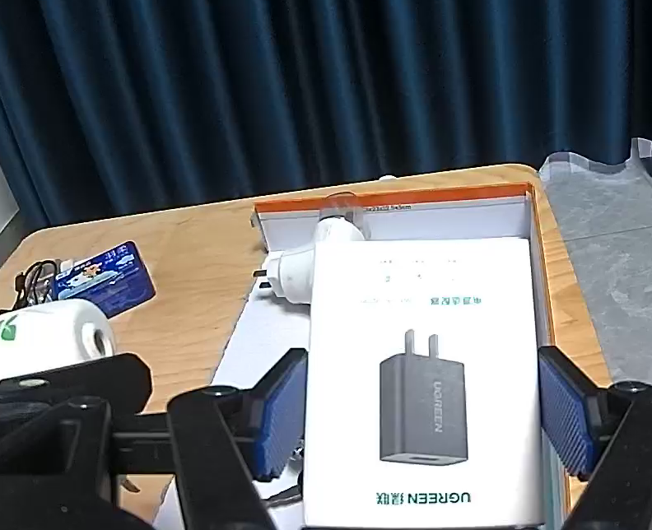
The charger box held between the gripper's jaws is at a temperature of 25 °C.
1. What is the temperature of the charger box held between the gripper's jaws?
The temperature of the charger box is 25 °C.
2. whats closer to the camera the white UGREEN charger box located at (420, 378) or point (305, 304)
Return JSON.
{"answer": "white UGREEN charger box located at (420, 378)"}
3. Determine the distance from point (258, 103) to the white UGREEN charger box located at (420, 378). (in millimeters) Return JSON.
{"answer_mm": 1017}
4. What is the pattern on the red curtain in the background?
The curtain is blue, with no printed pattern.
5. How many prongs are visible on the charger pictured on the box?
Two prongs.
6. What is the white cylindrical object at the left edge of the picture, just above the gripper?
A roll of paper.
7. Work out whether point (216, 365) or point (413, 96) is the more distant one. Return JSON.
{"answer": "point (413, 96)"}
